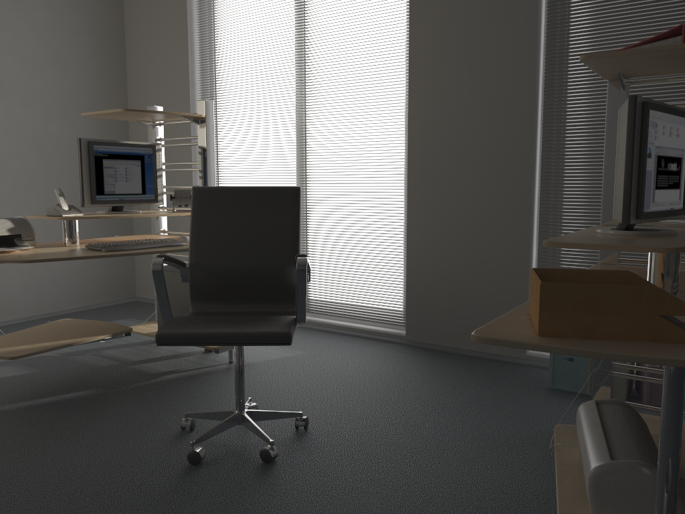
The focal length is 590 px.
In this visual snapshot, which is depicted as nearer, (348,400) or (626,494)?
(626,494)

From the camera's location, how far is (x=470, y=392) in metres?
3.03

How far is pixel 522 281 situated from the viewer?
348 cm

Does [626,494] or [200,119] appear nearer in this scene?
[626,494]

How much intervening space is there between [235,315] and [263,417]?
447 mm

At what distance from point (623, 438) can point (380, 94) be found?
309cm

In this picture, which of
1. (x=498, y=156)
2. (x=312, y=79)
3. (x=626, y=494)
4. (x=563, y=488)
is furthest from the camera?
(x=312, y=79)

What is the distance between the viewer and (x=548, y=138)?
3380 millimetres

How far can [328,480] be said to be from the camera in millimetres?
2124

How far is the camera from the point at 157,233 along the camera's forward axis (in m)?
3.94

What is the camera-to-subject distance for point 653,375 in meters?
2.83

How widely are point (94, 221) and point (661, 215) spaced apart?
4484 millimetres

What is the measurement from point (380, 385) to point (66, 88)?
3.59 metres

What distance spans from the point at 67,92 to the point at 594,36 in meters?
3.94

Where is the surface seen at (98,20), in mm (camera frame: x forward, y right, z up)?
(4992, -2057, 1990)

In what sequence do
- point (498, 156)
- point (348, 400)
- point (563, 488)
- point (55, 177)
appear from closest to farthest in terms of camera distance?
point (563, 488)
point (348, 400)
point (498, 156)
point (55, 177)

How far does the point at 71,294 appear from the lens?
4955mm

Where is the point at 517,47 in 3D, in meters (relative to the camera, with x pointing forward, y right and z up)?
(3.36, 0.99, 1.18)

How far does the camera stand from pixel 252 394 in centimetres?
300

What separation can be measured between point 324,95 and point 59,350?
2454mm

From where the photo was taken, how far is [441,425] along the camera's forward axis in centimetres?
261

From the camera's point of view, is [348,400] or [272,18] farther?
[272,18]

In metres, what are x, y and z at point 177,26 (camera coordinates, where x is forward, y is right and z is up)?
(4.84, -1.35, 1.88)
